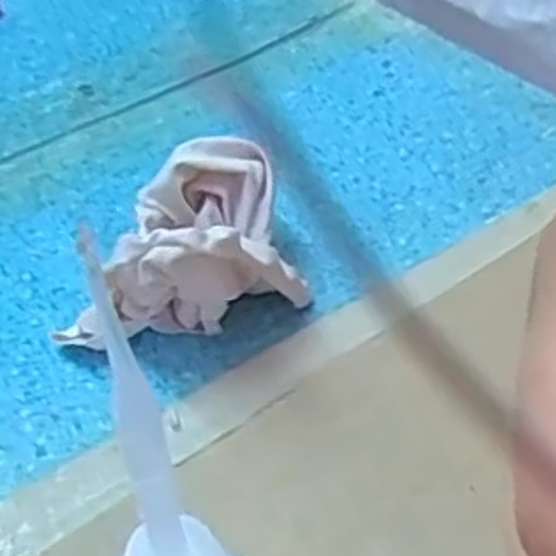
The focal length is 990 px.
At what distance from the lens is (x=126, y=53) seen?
373 mm

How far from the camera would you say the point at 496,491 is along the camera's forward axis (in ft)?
0.70

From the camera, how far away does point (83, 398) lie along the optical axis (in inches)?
9.70

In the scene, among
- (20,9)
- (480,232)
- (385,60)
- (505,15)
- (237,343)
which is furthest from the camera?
(505,15)

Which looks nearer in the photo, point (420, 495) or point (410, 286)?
point (420, 495)

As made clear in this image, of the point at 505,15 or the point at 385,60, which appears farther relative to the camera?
the point at 505,15

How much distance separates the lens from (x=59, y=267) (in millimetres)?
285

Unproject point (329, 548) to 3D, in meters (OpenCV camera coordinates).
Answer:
(0.011, 0.057, 0.206)

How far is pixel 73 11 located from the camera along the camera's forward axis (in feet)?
1.32

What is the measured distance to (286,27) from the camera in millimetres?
378

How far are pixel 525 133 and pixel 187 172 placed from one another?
0.394ft

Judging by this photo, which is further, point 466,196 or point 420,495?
point 466,196

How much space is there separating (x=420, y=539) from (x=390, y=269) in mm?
91

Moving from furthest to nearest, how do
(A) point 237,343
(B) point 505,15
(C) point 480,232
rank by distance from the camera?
1. (B) point 505,15
2. (C) point 480,232
3. (A) point 237,343

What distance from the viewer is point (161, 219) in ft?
0.87

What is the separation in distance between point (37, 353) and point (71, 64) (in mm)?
149

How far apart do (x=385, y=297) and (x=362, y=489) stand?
6.5cm

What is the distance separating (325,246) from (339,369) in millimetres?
51

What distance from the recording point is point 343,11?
1.267ft

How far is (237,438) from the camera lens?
23.0 centimetres

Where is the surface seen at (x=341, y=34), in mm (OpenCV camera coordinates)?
(24, -91, 375)

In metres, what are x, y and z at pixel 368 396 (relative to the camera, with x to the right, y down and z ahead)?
(0.022, 0.029, 0.239)

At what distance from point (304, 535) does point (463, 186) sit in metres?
0.13
